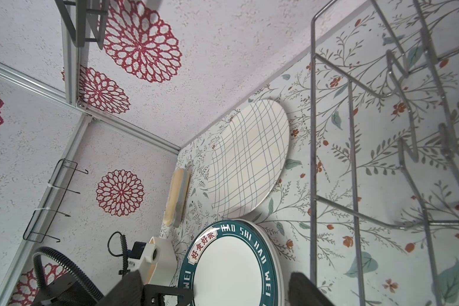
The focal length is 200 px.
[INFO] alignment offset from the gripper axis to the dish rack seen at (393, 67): right by 23.3 centimeters, up by 8.7 centimeters
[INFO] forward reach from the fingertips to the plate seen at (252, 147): 35.4 centimeters
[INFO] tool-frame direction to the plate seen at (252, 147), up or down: down
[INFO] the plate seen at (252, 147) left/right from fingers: right by 7.7 centimeters
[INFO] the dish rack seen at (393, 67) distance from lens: 26.1 centimeters
